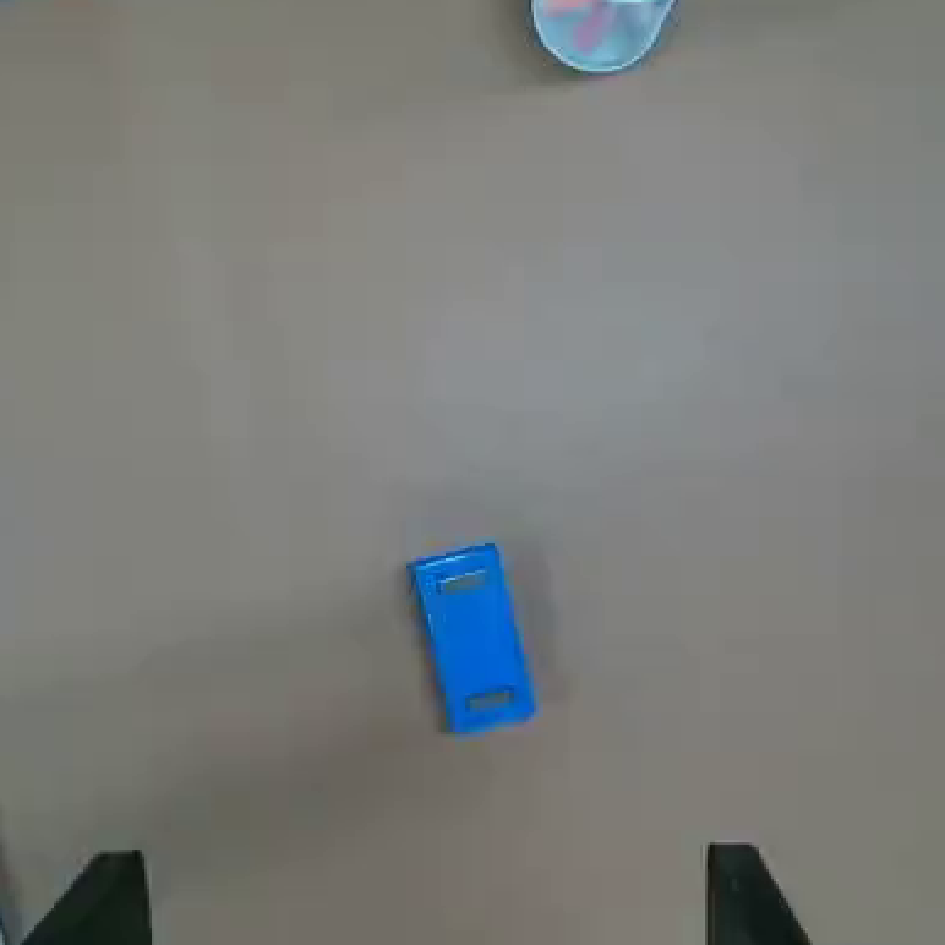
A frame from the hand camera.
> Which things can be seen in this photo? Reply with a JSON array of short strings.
["blue object with two slots", "pale blue rounded object with pink inside, partly cut off", "two black gripper fingers", "plain greyish surface"]
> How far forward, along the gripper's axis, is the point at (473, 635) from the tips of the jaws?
Approximately 40.4 cm.
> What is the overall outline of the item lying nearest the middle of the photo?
Roughly rectangular
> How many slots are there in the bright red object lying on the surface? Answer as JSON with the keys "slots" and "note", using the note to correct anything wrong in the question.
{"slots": 2, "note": "The object with the slots is blue, not red."}
